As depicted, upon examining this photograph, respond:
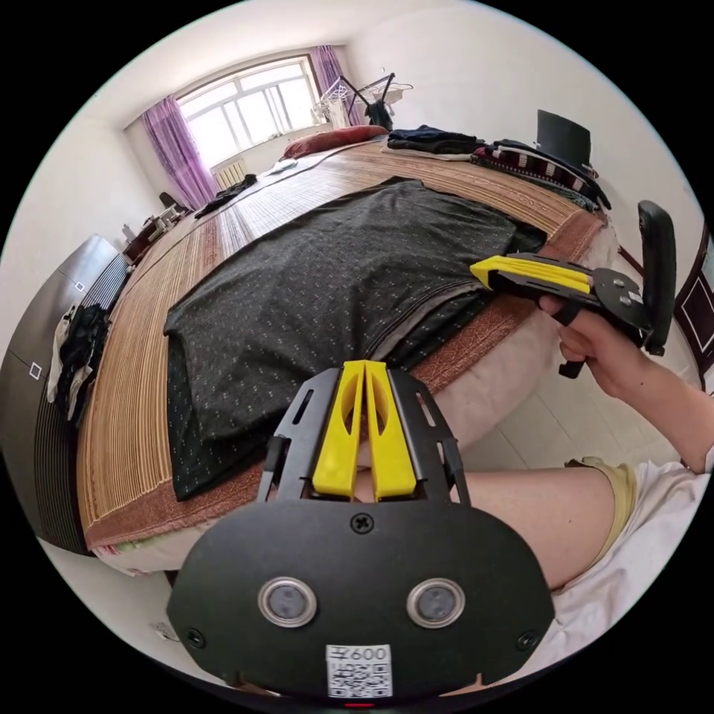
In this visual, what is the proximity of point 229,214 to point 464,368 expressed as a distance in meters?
1.318

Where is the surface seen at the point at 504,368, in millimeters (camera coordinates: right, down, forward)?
(213, 7, 268)

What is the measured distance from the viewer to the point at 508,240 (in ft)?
1.038

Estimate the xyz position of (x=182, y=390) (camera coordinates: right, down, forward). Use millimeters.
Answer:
(-358, 55, 327)

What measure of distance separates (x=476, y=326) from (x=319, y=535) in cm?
30.6

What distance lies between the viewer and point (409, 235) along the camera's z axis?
0.389 meters

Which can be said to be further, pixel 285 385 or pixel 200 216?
pixel 200 216

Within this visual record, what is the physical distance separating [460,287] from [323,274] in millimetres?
252

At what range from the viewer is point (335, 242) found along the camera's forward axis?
0.439 m

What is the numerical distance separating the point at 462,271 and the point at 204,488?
547 millimetres

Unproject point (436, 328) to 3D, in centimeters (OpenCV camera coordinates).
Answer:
(10.3, -4.8, 27.2)

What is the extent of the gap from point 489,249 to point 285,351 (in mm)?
411

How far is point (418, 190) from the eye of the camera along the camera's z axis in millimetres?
490

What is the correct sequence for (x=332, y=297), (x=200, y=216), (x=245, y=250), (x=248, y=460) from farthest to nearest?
1. (x=200, y=216)
2. (x=245, y=250)
3. (x=332, y=297)
4. (x=248, y=460)

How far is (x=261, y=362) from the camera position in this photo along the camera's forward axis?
29.9 cm

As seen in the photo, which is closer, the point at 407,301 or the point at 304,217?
the point at 407,301

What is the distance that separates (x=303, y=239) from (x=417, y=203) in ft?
1.044

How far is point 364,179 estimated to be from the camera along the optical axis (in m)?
0.635

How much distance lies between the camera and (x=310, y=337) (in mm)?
308

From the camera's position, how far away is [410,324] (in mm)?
275

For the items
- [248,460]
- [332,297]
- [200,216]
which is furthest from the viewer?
[200,216]

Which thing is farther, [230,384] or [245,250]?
[245,250]

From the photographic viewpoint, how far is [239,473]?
235 mm
